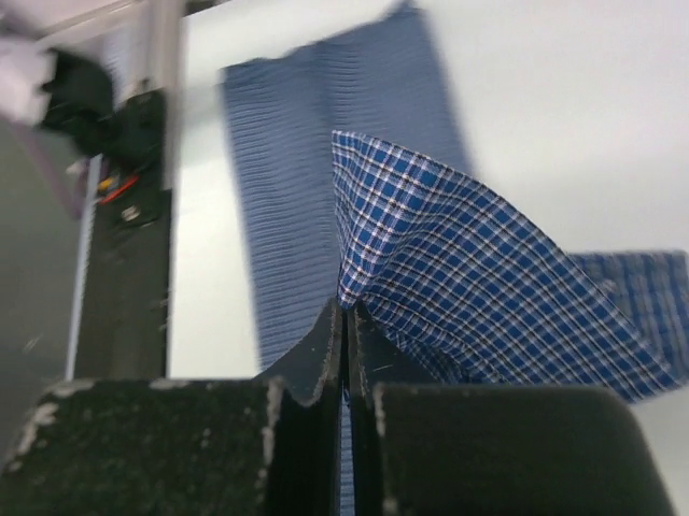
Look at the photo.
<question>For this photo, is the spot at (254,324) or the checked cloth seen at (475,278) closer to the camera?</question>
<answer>the checked cloth seen at (475,278)</answer>
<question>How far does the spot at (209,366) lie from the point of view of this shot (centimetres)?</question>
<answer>44.3 centimetres</answer>
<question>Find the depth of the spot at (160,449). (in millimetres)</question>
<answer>31 millimetres</answer>
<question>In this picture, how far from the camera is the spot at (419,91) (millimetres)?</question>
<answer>473 millimetres</answer>
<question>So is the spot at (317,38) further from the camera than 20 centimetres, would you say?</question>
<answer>yes</answer>
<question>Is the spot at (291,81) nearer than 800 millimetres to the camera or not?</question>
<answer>yes</answer>
